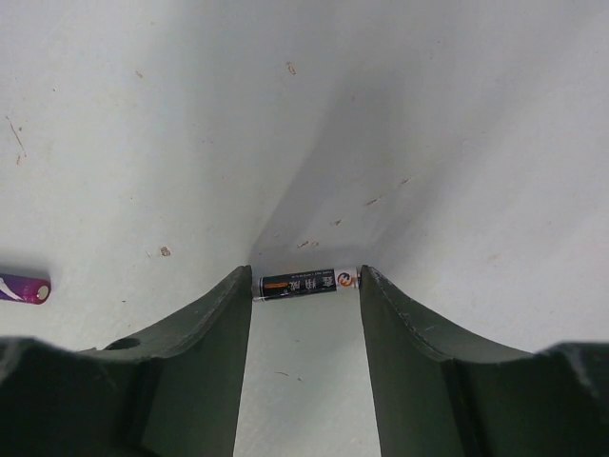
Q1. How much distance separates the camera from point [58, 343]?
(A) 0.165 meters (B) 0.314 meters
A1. A

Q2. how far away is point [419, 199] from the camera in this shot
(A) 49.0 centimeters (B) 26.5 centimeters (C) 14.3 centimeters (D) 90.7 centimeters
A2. C

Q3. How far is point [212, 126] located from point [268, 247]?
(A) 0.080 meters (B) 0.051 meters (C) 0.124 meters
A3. B

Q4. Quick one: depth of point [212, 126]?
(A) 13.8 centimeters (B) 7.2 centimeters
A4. A

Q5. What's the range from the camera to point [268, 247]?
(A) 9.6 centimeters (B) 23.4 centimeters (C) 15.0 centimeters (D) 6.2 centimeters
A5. C

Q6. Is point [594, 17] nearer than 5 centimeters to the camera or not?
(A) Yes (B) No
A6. B

